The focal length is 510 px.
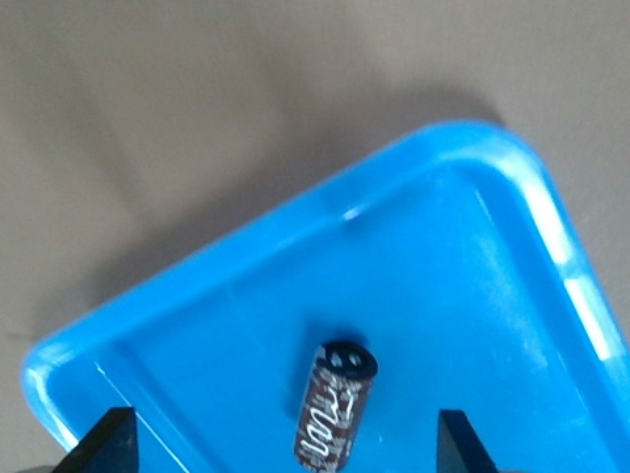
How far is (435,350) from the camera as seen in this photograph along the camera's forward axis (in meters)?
0.245

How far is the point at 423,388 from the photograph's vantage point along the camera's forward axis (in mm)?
254

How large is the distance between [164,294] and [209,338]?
0.166ft

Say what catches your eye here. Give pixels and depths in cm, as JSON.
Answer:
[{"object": "blue tray", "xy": [486, 266], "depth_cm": 22.6}, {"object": "dark capacitor", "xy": [334, 409], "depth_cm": 23.3}]

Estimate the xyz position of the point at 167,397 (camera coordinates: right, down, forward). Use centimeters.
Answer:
(-8.1, 8.8, 27.7)

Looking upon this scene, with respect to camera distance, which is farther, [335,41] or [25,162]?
[25,162]

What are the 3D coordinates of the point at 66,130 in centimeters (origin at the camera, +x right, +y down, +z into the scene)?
(-11.3, -4.8, 23.2)

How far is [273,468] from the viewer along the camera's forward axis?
0.940ft

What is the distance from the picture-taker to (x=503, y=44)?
196 mm

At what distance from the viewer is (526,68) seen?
198mm

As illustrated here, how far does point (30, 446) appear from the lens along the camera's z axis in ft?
1.012

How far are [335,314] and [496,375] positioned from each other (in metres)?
0.085

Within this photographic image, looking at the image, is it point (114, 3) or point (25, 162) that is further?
point (25, 162)

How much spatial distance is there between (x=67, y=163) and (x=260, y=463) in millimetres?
190

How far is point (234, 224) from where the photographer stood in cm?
23.8

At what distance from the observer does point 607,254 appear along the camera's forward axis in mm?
221

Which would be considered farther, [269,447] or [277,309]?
[269,447]

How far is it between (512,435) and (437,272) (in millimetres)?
101
